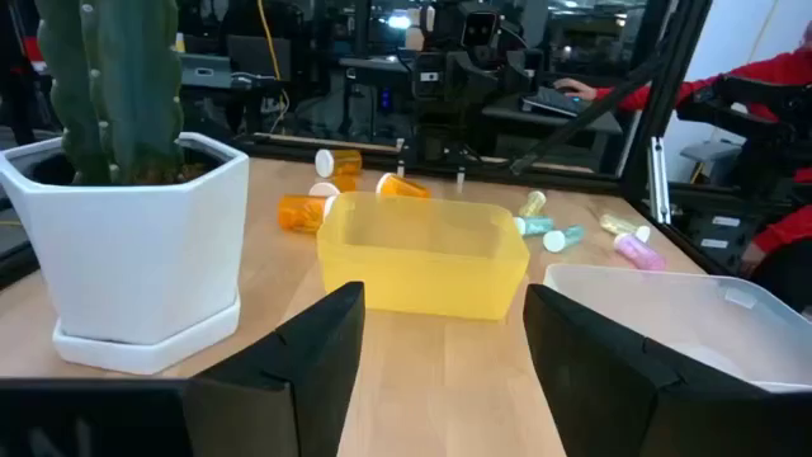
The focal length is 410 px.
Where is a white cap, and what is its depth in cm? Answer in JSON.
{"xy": [325, 163], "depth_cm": 68.0}
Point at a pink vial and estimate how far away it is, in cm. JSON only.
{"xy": [650, 262], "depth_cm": 48.4}
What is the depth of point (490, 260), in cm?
33.9
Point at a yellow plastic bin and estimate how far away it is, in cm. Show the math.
Pixel: (435, 254)
Edges: (319, 246), (526, 265)
Size in pixels = √((526 − 319)² + (265 − 246)²) = 208 px
True size ≈ 17.3 cm
Depth = focal length × true size ÷ size in pixels = 410 × 17.3 ÷ 208 = 34.1 cm
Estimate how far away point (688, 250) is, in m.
0.559
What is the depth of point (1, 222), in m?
0.466
